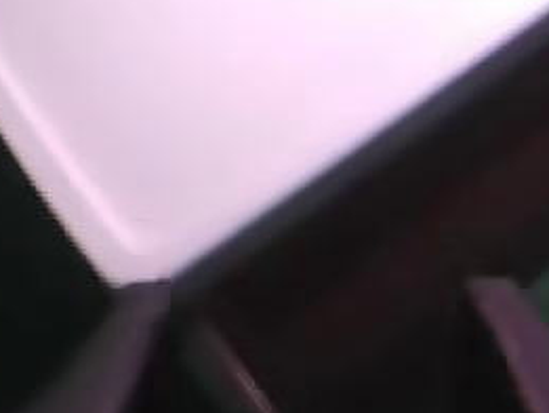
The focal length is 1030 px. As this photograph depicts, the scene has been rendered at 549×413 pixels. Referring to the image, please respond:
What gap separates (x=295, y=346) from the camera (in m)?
0.410

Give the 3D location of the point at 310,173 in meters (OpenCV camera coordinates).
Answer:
(0.012, -0.011, 0.347)

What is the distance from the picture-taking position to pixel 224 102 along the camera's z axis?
1.261ft

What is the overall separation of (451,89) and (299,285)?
3.71 inches

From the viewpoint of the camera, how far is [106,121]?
40.2cm

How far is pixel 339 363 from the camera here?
42.9 cm

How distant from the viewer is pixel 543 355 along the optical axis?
100mm

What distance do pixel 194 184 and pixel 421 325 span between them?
135 mm

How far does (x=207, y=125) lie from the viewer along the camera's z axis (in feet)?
1.245

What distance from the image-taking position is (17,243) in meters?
0.587

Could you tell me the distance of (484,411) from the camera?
104mm

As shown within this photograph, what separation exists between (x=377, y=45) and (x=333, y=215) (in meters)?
0.065

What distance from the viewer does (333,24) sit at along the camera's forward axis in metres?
0.392

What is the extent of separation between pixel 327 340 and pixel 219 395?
5.1cm

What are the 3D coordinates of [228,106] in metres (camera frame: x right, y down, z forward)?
(-0.017, -0.037, 0.382)

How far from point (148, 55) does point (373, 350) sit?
0.501 ft

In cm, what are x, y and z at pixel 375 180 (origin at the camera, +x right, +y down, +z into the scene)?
(3.6, -0.9, 37.2)
